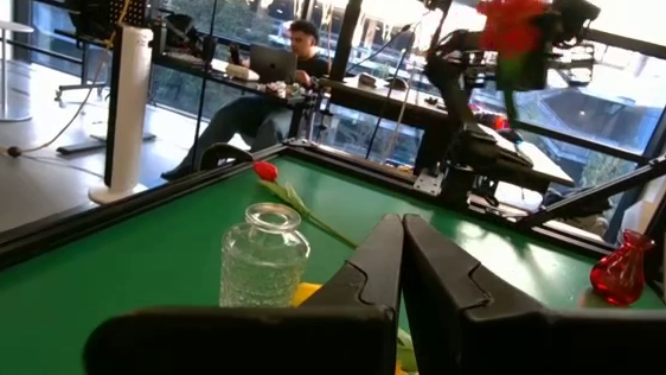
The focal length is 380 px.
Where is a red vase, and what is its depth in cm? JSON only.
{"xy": [616, 278], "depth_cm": 57.8}
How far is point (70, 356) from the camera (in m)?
0.269
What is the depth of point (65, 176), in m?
2.403
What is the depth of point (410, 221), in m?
0.098
